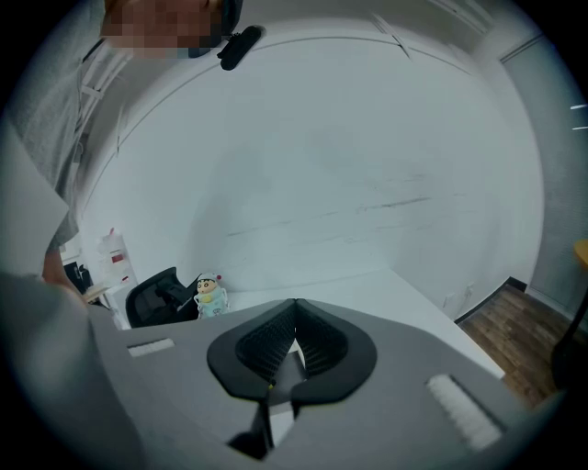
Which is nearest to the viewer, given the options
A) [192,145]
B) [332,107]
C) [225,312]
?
[225,312]

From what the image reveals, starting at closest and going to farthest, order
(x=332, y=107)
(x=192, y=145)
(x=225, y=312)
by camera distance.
1. (x=225, y=312)
2. (x=332, y=107)
3. (x=192, y=145)

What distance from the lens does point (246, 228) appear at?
0.628 m

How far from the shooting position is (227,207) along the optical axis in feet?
2.039

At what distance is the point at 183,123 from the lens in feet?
1.861

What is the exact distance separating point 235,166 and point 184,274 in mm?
724

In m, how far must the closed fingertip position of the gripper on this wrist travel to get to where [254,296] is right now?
0.634

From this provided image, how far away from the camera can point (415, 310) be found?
32.2 centimetres

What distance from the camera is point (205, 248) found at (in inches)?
26.36

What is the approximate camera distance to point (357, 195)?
563 mm

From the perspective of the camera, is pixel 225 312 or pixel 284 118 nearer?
pixel 225 312

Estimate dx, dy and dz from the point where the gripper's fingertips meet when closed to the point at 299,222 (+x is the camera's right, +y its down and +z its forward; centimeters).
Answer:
(2.6, -9.0, 49.6)

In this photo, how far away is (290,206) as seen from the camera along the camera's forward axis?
59.5 cm

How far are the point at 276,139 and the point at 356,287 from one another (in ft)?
2.421

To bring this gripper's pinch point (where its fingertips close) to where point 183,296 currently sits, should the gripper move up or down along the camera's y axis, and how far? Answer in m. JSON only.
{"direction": "down", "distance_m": 0.200}

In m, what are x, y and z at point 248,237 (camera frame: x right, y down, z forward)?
(-0.222, 0.030, 0.634)

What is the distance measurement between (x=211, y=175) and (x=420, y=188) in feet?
3.377

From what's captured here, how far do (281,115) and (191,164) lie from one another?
1.746 ft

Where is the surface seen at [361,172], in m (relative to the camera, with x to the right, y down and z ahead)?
(0.287, -0.257, 0.546)

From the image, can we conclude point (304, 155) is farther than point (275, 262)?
No

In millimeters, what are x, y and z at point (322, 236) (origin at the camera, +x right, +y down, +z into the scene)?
(120, 24, 604)

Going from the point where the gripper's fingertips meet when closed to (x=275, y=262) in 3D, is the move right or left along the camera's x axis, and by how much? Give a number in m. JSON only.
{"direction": "left", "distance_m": 0.090}

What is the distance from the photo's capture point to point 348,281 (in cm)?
60.5

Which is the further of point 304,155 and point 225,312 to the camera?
point 304,155

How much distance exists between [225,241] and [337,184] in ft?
1.952

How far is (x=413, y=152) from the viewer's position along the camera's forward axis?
1.637ft

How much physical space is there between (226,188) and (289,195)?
31.0cm
